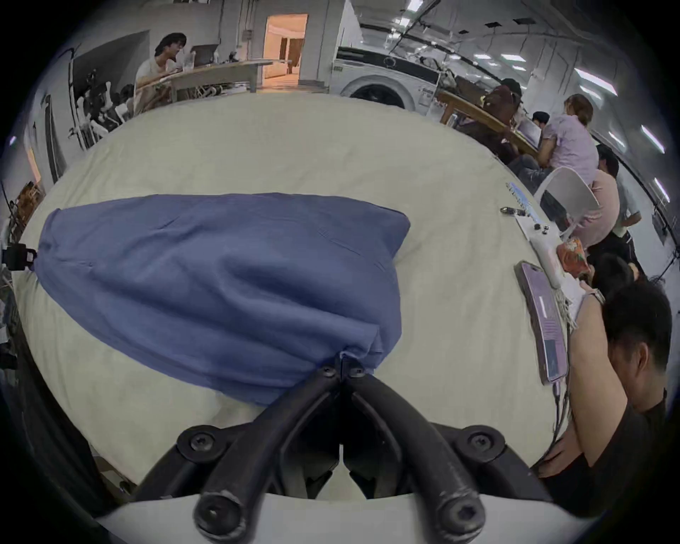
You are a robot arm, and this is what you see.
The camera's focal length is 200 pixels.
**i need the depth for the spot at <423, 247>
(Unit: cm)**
18.4 centimeters

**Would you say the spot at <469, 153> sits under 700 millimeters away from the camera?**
yes

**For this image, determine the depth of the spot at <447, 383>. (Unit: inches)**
4.7 inches

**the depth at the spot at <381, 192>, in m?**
0.218 meters

